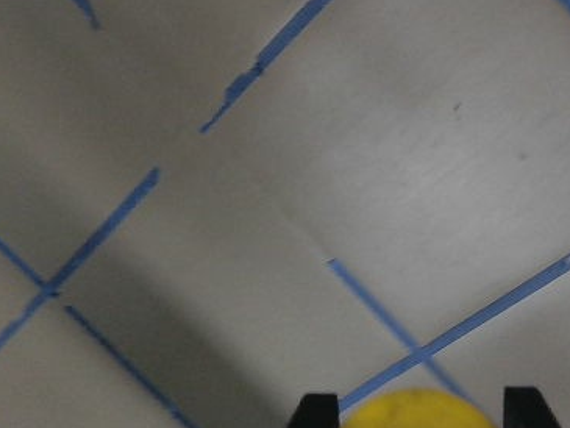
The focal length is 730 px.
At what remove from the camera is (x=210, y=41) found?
0.49 metres

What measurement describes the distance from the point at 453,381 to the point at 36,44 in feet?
1.32

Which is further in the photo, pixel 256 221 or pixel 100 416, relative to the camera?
pixel 100 416

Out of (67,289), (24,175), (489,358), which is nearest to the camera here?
(489,358)

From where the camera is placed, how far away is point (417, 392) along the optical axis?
159mm

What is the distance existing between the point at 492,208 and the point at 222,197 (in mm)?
201

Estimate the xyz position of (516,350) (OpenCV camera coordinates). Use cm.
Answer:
(16.9, 10.0, 52.4)

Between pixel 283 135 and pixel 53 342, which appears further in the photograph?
pixel 53 342

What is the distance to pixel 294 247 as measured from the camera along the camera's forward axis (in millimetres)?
553

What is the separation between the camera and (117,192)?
0.59 metres

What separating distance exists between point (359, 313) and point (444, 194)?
0.13 m

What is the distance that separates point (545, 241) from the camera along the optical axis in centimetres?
47.5

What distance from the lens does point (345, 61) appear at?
46.6cm

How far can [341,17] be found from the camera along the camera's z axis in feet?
1.49

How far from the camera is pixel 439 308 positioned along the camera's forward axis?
531 mm

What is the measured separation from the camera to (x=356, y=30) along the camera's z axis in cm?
45.3

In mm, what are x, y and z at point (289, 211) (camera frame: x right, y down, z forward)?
(4, -2, 538)

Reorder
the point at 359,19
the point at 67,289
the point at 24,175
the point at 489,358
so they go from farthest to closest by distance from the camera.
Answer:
the point at 67,289 > the point at 24,175 > the point at 489,358 > the point at 359,19

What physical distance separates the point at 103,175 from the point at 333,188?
190mm

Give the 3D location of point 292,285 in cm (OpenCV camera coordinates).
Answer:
(0.7, 5.5, 57.1)

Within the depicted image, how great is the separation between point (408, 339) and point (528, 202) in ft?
0.50

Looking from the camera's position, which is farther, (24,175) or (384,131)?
(24,175)

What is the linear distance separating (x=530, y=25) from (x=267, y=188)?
0.22 metres
